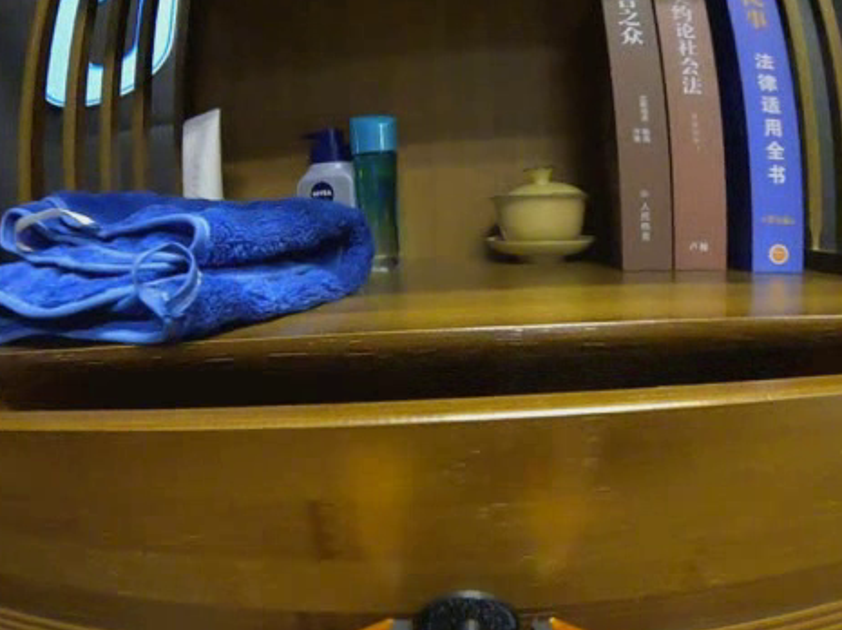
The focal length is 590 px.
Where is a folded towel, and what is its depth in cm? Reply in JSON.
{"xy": [158, 267], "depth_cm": 21.7}
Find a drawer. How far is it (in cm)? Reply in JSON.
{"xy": [466, 502], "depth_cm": 13.5}
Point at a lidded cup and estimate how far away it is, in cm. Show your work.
Position in the image: (540, 209)
Edge pixels: (495, 214), (583, 214)
Apparent span = 583 - 495 = 88 px
Real span ~ 6.8 cm
Depth = focal length * real span / apparent span = 590 * 6.8 / 88 = 45.6 cm
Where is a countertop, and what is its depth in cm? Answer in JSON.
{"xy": [574, 312], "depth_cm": 22.3}
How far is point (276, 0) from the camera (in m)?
0.439
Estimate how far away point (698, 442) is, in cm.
13.3
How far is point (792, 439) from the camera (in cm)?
13.4
